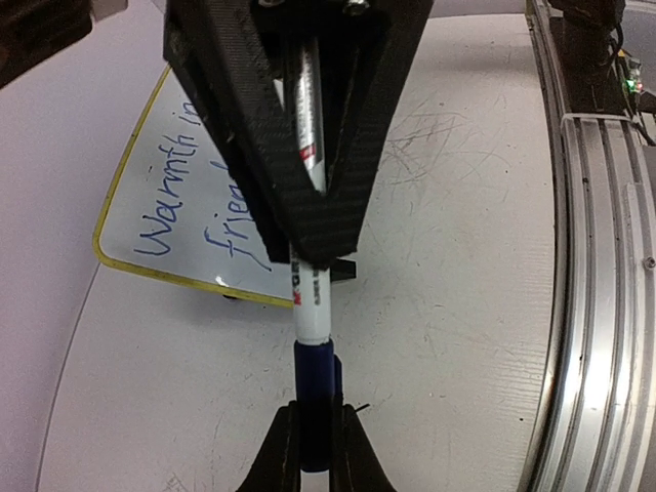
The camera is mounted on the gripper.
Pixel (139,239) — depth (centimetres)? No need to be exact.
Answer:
approximately 24 cm
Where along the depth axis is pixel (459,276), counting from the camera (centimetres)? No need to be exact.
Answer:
approximately 30 cm
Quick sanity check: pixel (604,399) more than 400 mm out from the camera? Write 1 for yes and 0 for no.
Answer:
0
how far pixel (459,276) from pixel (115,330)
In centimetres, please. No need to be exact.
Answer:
approximately 50 cm
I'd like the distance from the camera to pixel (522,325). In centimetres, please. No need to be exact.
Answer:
approximately 26 cm
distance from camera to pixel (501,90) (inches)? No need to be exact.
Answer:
approximately 15 in
